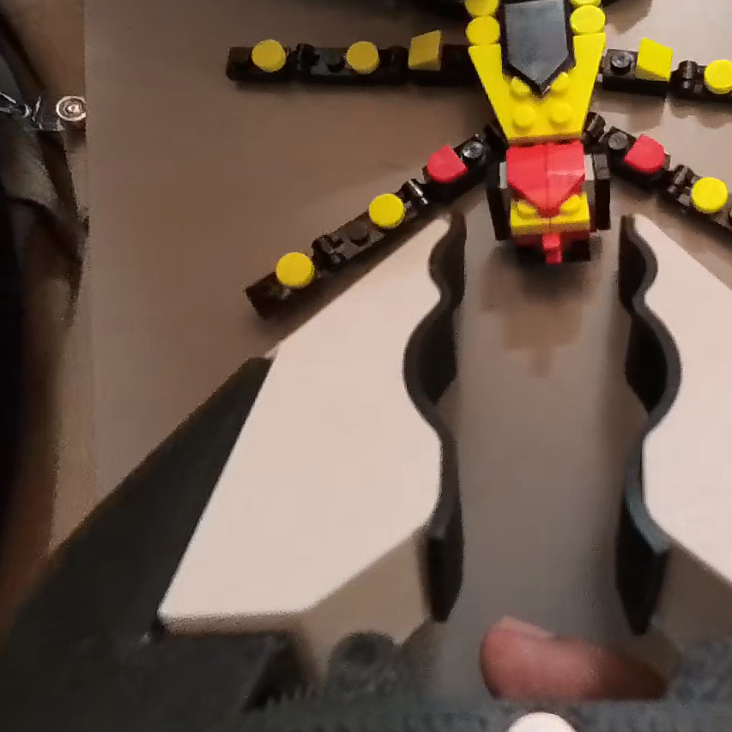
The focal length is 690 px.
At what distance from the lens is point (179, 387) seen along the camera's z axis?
0.585ft

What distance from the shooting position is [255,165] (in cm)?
18.3

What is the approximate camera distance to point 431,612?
8.0 cm

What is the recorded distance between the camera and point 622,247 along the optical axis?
0.123 meters

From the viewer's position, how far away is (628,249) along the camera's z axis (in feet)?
0.381

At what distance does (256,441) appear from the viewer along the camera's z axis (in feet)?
0.289
